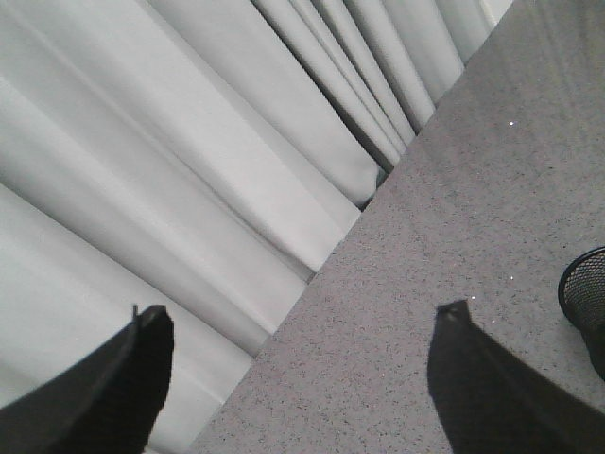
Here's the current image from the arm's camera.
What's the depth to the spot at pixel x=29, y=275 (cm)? about 45.7 cm
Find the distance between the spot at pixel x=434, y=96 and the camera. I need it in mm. about 886 mm
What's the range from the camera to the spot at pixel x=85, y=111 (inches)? about 19.2 in
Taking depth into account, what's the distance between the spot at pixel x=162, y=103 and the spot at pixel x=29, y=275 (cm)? about 22.9 cm
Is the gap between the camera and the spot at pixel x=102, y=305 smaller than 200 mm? no
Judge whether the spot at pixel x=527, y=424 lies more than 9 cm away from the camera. no
